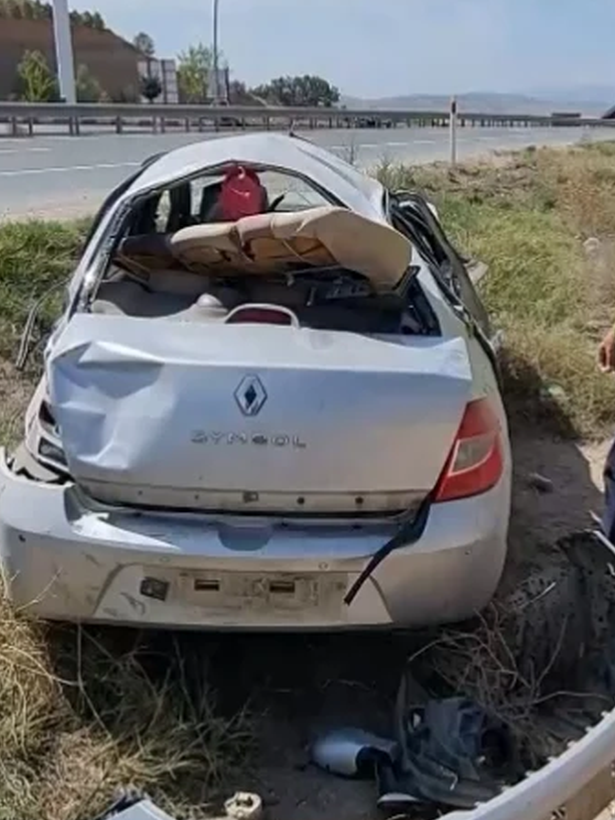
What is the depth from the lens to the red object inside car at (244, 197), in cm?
436.7
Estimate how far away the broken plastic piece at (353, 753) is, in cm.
290.4
